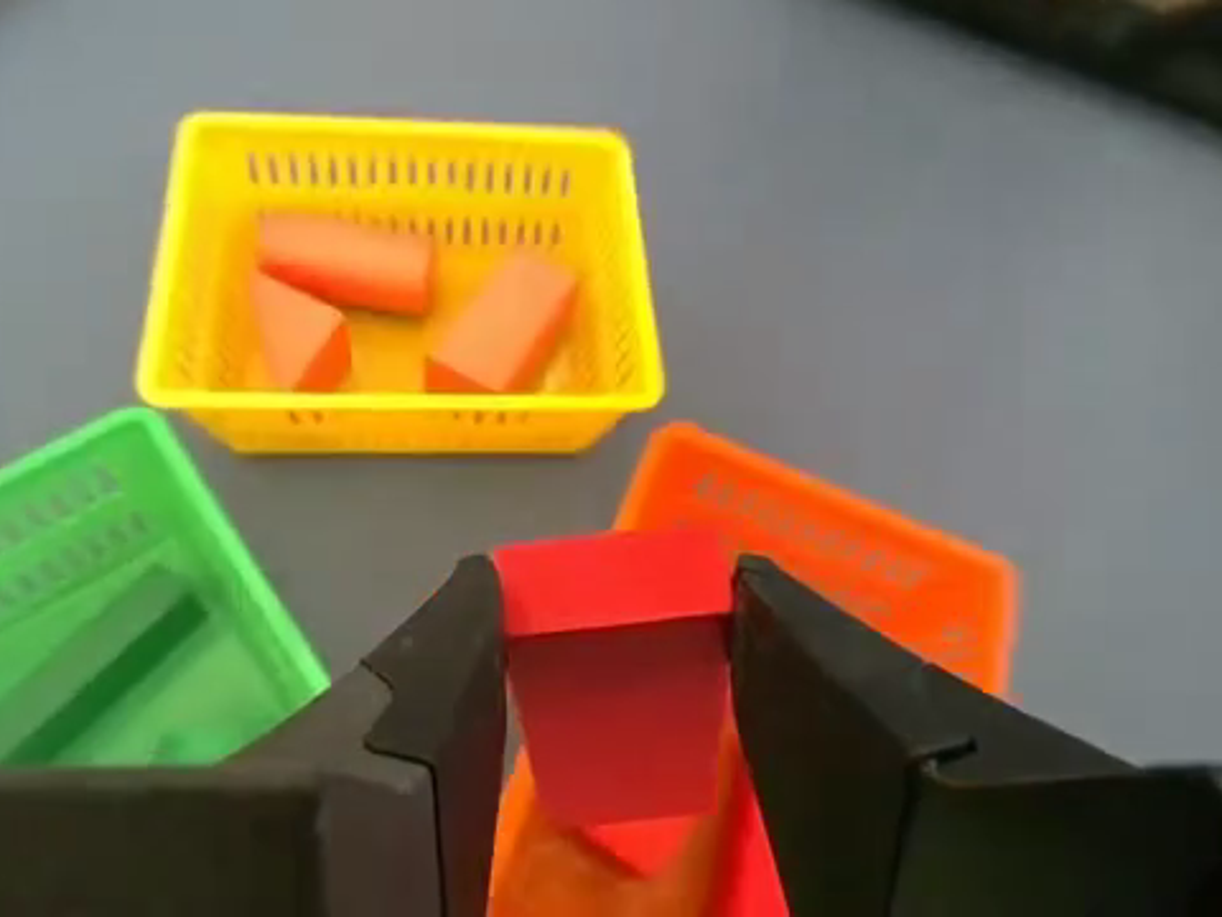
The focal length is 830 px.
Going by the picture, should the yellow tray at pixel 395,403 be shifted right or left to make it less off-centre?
right

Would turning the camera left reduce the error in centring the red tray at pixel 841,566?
no

